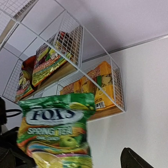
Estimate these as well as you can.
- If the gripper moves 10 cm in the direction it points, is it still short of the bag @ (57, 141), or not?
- no
